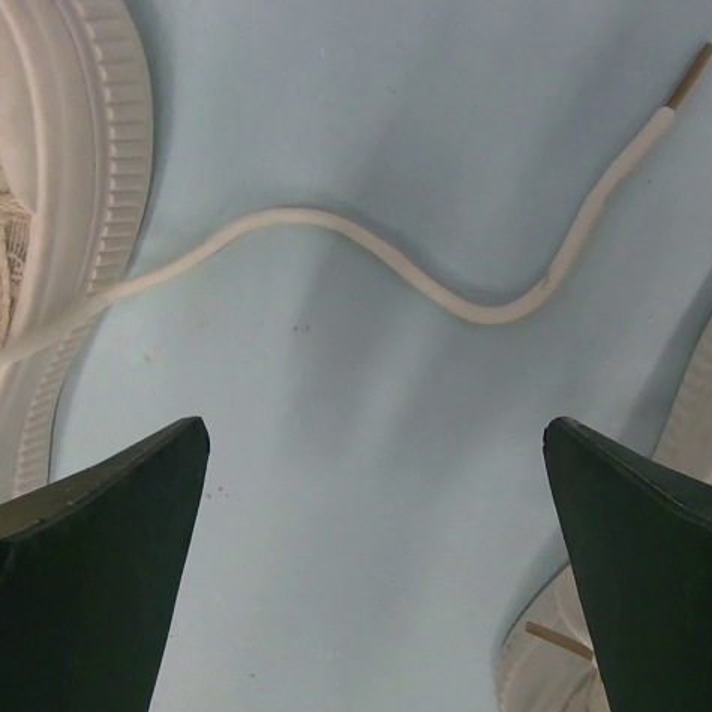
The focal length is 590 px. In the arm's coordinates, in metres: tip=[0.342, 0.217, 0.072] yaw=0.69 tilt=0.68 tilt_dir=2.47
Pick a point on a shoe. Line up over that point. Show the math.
Shoe: pixel (23, 104)
Going straight down, the gripper lands at: (401, 377)
Gap right in the image ≈ -0.089 m
Gap up in the image ≈ 0.082 m
Image right, in the arm's axes = (cos(yaw), sin(yaw)) = (cos(0.69), sin(0.69)) = (0.771, 0.637)
Image up, in the arm's axes = (-sin(yaw), cos(yaw)) = (-0.637, 0.771)
Move = gap right × image right + gap up × image up = -0.089 × (0.771, 0.637) + 0.082 × (-0.637, 0.771) = (-0.121, 0.007) m
Target = tip + move = (0.342, 0.217) + (-0.121, 0.007) = (0.221, 0.224) m
Length of the move = √((-0.121)² + 0.007²) = 0.121 m
Lined up before the move (within 0.02 m)? 0.121 ≥ 0.02, so no
